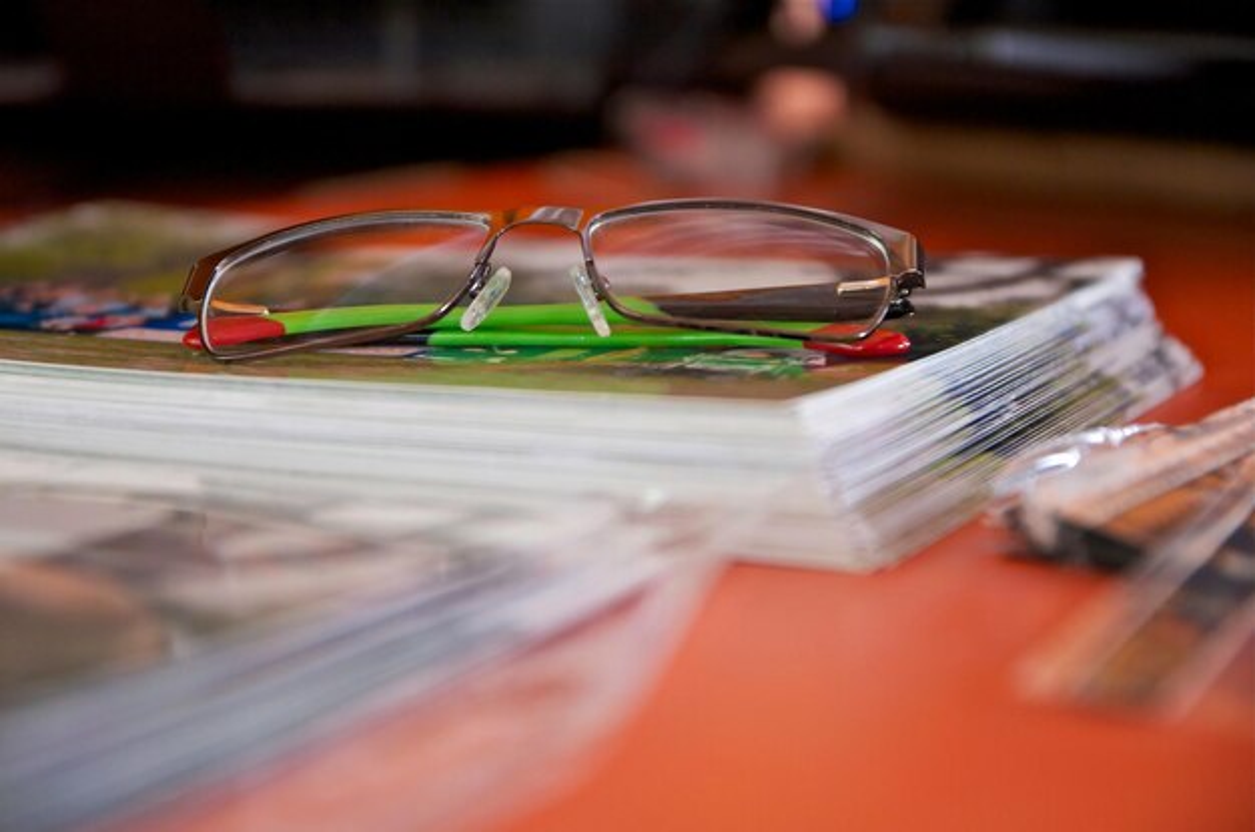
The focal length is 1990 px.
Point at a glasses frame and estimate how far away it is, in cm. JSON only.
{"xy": [546, 217], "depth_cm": 37.2}
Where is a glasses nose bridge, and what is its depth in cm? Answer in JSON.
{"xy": [536, 219], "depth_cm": 37.0}
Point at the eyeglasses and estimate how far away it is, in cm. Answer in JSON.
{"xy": [614, 279], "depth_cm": 35.8}
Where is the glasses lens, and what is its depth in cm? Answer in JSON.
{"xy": [746, 269], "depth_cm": 37.5}
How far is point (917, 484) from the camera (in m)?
0.302
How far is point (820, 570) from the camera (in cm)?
28.7
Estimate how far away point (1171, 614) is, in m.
0.262
